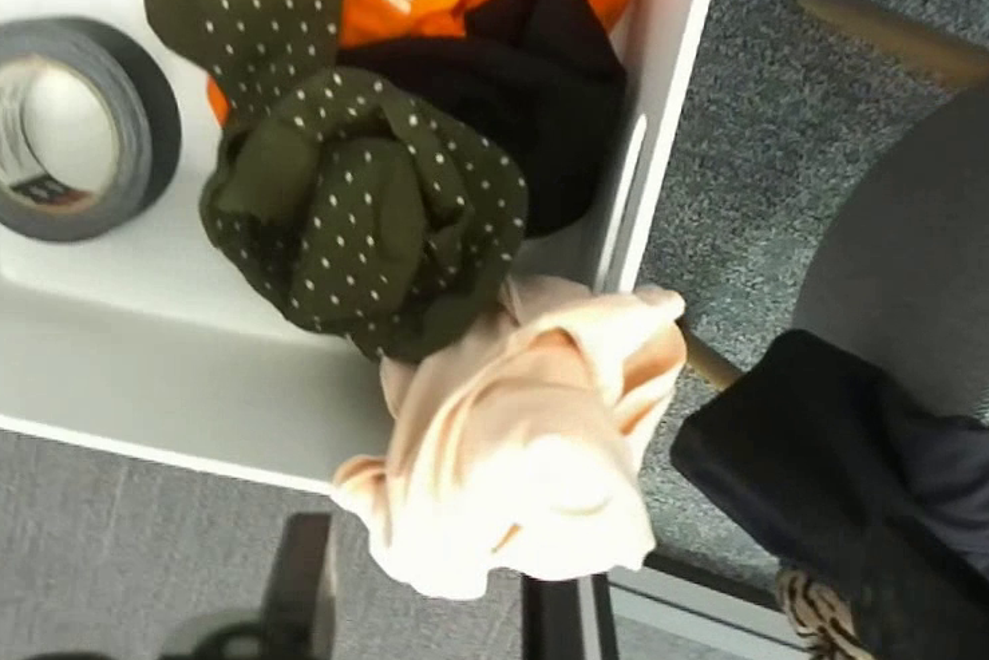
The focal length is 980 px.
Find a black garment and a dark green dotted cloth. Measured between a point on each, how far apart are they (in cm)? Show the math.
Black garment: at (526, 78), depth ≈ 46.2 cm
Dark green dotted cloth: at (366, 198), depth ≈ 48.2 cm
Gap across the image ≈ 9.3 cm
Depth gap = 48.2 − 46.2 = 2.0 cm
Distance = √(gap across the image² + depth gap²) = √(9.3² + 2.0²) = 9.5 cm
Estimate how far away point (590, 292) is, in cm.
46.7
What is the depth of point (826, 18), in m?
1.083
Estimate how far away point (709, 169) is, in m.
1.242
